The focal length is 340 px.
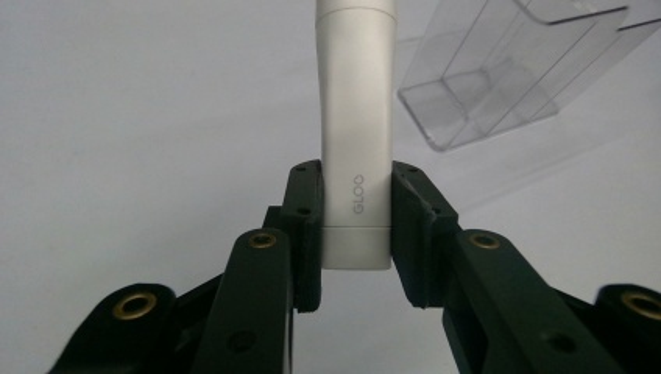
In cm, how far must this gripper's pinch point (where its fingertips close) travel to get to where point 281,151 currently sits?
11.0

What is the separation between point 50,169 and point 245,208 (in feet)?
0.348

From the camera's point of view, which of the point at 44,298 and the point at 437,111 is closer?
the point at 44,298

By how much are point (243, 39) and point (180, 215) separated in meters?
0.143

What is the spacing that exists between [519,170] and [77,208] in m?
0.272

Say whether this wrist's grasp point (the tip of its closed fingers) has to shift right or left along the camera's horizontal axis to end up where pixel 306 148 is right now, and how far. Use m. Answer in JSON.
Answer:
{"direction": "left", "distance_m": 0.025}

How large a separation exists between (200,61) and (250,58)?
34 millimetres

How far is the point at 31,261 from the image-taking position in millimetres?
159

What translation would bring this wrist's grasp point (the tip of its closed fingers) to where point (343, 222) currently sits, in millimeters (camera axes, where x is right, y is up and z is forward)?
(-6, -7, -20)

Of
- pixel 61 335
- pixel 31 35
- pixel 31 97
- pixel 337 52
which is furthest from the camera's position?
pixel 31 35

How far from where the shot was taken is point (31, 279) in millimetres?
156

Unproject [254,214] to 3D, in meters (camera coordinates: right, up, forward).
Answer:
(-0.042, -0.015, 0.189)

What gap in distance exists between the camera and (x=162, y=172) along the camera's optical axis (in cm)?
19.1

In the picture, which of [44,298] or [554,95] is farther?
[554,95]

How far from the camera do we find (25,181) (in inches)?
6.92

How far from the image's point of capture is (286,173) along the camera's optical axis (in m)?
0.204

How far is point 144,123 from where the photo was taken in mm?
204

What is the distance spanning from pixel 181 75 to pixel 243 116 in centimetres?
5.3

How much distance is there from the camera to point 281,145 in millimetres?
213

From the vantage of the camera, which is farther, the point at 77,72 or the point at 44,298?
the point at 77,72

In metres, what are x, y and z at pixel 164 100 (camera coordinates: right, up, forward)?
(-0.106, 0.055, 0.214)

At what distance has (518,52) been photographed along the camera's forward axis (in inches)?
6.25

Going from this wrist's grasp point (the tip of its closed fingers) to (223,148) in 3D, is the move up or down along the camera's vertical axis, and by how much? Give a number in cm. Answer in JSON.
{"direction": "up", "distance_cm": 2.5}

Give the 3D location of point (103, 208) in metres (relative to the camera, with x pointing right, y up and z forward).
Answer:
(-0.119, -0.011, 0.177)

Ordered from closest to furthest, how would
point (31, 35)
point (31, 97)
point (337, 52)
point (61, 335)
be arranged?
point (337, 52) < point (61, 335) < point (31, 97) < point (31, 35)

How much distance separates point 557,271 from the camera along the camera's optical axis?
0.668 ft

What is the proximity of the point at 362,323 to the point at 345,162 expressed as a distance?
4.43 inches
